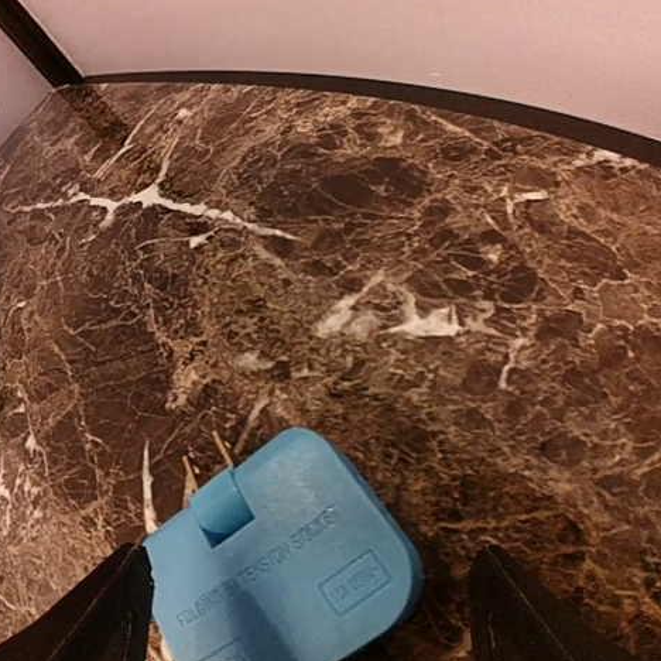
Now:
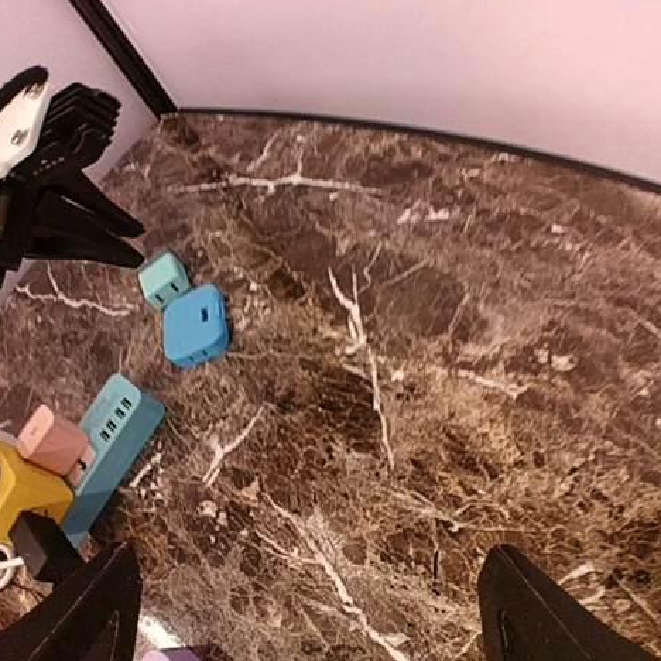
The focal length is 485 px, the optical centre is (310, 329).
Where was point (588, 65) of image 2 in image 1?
out of view
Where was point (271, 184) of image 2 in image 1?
[113, 206]
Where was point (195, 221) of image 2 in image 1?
[9, 272]
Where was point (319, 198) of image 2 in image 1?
[172, 249]
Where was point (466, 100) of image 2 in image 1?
[510, 20]
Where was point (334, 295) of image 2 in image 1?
[142, 526]
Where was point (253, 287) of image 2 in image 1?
[30, 445]
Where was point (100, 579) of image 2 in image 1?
on the gripper
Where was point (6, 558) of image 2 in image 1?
out of view
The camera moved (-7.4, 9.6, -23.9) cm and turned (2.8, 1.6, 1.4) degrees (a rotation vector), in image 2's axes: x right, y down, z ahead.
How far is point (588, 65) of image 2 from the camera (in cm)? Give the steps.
Same point in image 1: out of view, so can't triangulate
Depth by eye ≈ 28.8 cm
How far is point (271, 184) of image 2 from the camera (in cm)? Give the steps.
Same point in image 1: (113, 206)
Lens distortion: too large to triangulate
Depth by eye ≈ 47.7 cm
